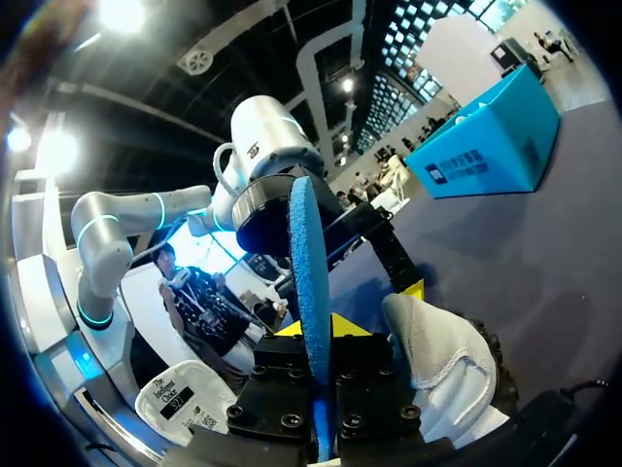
[request] Tell me the distance between the camera and the spot at pixel 379,377.
[reply] Roughly 6.2 cm
[request] Please report the distance between the lens and the spot at pixel 485,217.
[reply] Roughly 25.4 cm
[request] Is the spot at pixel 192,90 less than 100 cm out from the lens?
[reply] No
[request] Which is the more distant of the spot at pixel 332,208 and the spot at pixel 338,161?
[reply] The spot at pixel 338,161
[request] What depth does the camera see the spot at pixel 259,361 at?
[reply] Roughly 7.3 cm
[request] What's the camera's distance to the spot at pixel 367,286?
[reply] Roughly 43.4 cm
[request] In the actual world, the spot at pixel 259,361 is how far from the spot at pixel 338,161?
[reply] Roughly 760.3 cm
